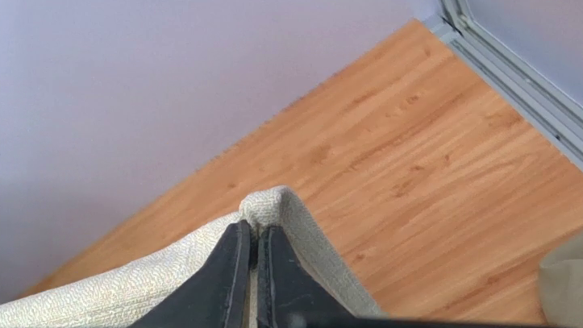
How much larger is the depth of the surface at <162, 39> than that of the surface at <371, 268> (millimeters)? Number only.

107

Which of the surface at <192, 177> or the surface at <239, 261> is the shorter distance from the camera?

surface at <239, 261>

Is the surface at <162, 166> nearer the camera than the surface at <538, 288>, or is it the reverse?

surface at <538, 288>

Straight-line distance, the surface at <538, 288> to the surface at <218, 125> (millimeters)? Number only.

546

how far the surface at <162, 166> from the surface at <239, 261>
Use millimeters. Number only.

826

